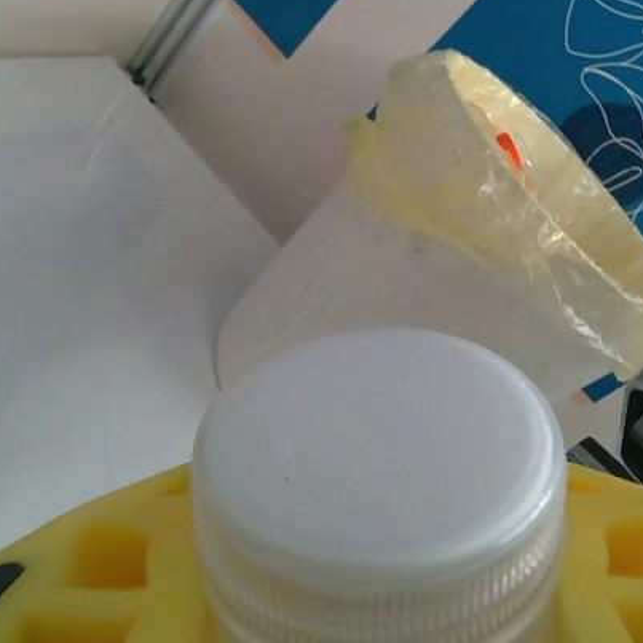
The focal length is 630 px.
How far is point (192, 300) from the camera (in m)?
0.551
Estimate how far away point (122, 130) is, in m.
0.634
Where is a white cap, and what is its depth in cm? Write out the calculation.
Location: (380, 471)
Opposite edges: (193, 486), (564, 486)
Size in pixels = 564 - 193 = 371 px
Real size ≈ 3.7 cm
Depth = focal length × real size / size in pixels = 630 × 3.7 / 371 = 6.3 cm
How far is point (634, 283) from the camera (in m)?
0.525
